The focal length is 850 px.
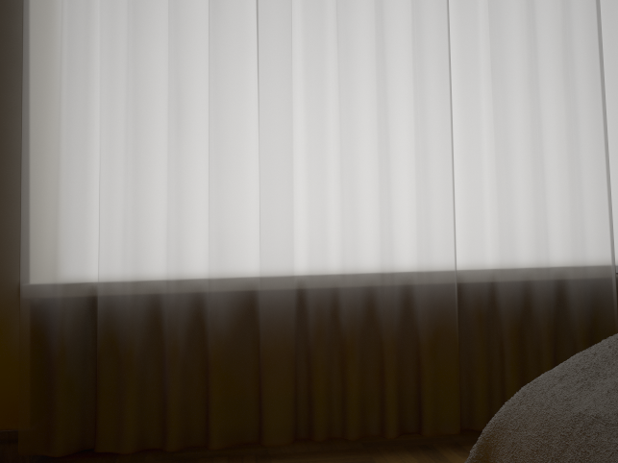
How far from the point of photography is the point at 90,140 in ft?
7.52

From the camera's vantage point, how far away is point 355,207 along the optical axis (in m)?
2.32

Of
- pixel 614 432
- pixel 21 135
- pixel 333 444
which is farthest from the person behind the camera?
pixel 333 444

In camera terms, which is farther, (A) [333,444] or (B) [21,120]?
(A) [333,444]

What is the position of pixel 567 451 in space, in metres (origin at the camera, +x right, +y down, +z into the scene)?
(0.26, 0.22, 0.85)

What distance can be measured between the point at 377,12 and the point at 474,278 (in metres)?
0.78

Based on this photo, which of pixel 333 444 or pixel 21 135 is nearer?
pixel 21 135

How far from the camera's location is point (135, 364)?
2229mm

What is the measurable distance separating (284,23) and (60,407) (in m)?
1.17

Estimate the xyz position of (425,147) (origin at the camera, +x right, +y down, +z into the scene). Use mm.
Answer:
(321, -232, 2325)

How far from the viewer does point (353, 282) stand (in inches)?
90.5

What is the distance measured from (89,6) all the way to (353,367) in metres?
1.20

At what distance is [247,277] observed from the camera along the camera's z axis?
7.59 ft

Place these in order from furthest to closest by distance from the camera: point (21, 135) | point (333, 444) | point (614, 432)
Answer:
point (333, 444)
point (21, 135)
point (614, 432)

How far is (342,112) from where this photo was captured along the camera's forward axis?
2313 millimetres

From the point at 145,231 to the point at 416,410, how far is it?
34.6 inches

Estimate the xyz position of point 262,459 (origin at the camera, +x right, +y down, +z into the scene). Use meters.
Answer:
(-0.12, 0.60, 2.27)

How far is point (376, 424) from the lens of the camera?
91.6 inches

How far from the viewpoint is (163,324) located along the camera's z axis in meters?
2.27

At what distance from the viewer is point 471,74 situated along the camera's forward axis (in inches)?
93.3

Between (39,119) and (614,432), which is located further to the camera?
(39,119)

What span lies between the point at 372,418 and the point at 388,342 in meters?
0.22

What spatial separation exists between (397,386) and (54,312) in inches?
36.2
